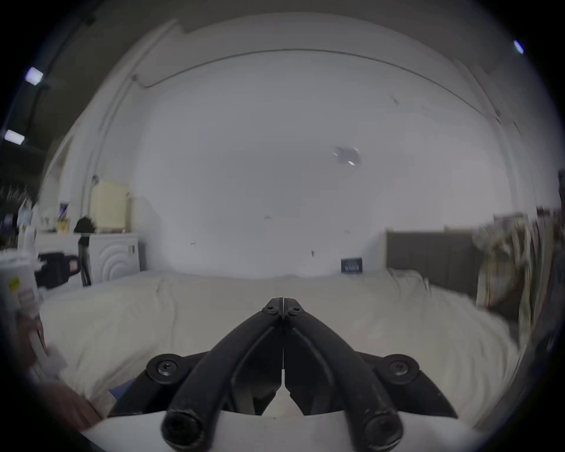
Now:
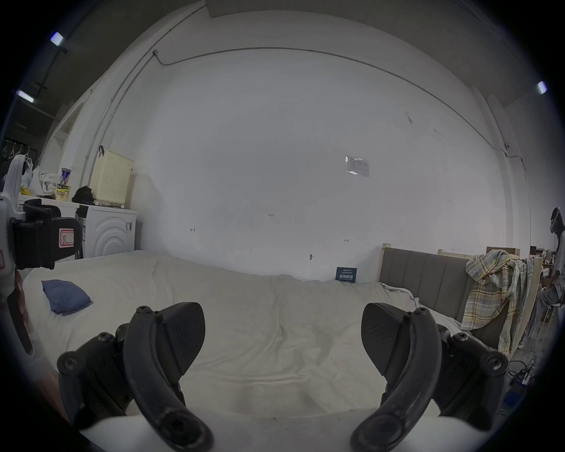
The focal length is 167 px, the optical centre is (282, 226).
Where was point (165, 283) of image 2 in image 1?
[169, 298]
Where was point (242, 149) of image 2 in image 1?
[229, 157]
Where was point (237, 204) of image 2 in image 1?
[232, 212]
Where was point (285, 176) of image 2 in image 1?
[274, 176]
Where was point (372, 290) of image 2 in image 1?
[380, 278]
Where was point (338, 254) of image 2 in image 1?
[340, 246]
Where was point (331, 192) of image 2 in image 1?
[323, 185]
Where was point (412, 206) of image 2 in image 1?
[409, 186]
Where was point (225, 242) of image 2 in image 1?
[225, 251]
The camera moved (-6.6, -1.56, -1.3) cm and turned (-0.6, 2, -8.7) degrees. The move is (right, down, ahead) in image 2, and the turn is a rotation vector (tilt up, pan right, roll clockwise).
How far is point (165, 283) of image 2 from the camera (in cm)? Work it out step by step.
Same point in image 1: (169, 298)
Lens distortion: too large to triangulate
Depth: about 65.2 cm
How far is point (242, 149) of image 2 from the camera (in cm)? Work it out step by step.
Same point in image 1: (229, 157)
Lens distortion: too large to triangulate
Depth: about 128.4 cm
